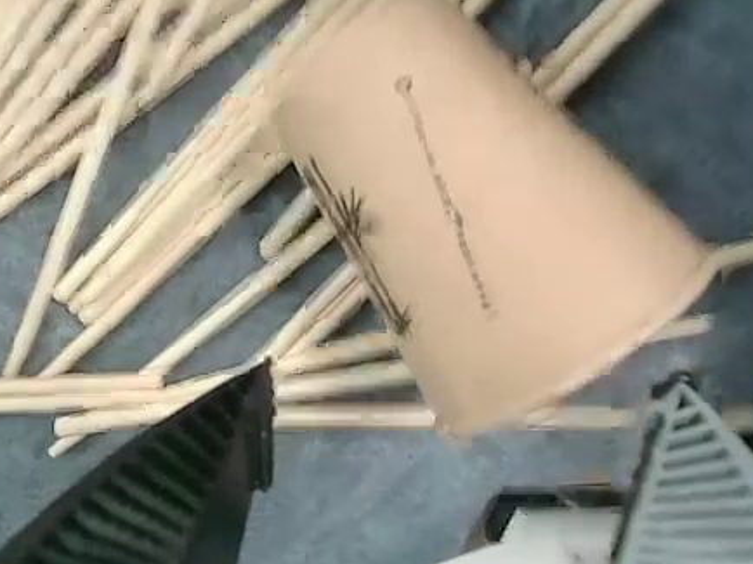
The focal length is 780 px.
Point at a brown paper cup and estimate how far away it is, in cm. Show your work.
Pixel: (519, 262)
Endpoints: (347, 27), (601, 372)
Apparent size = √((601 − 347)² + (372 − 27)²) = 428 px
True size ≈ 9.0 cm
Depth = focal length × true size ÷ apparent size = 780 × 9.0 ÷ 428 = 16.4 cm
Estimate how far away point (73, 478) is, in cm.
26.8
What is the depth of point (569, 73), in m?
0.211
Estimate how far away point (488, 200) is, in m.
0.162
